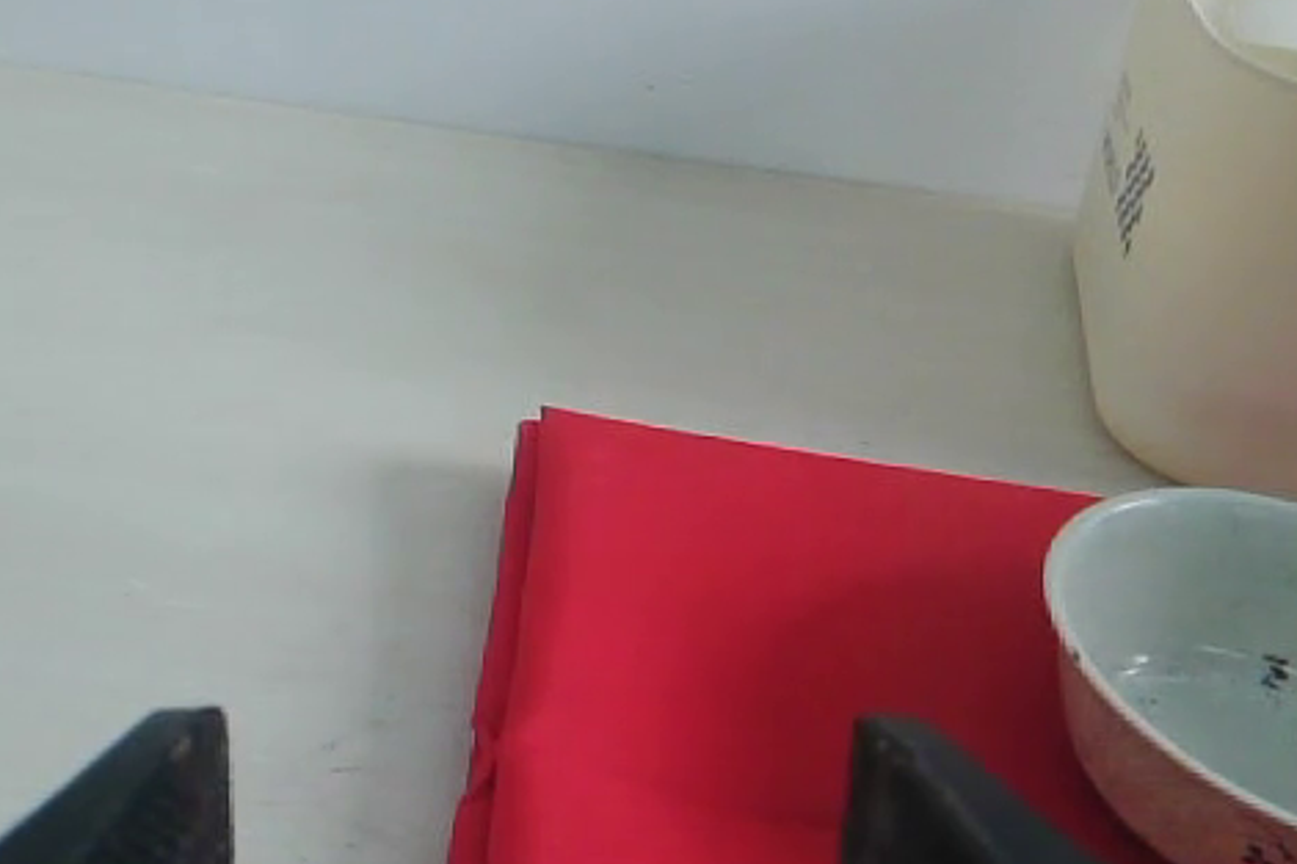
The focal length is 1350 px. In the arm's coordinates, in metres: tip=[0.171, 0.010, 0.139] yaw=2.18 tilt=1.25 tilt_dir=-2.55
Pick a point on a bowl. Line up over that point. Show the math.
Bowl: at (1248, 674)
Going straight down, the gripper lands: below the picture
Offset right in the picture ≈ 0.200 m
Offset up in the picture ≈ 0.173 m
Picture right, in the arm's axes = (cos(yaw), sin(yaw)) = (cos(2.18), sin(2.18)) = (-0.572, 0.820)
Picture up, in the arm's axes = (-sin(yaw), cos(yaw)) = (-0.820, -0.572)
Move = offset right × picture right + offset up × picture up = 0.200 × (-0.572, 0.820) + 0.173 × (-0.820, -0.572) = (-0.256, 0.065) m
Goal = tip + move = (0.171, 0.010) + (-0.256, 0.065) = (-0.085, 0.075) m
Distance to move = √((-0.256)² + 0.065²) = 0.264 m
Lined up before the move (within 0.02 m)? 0.264 ≥ 0.02, so no
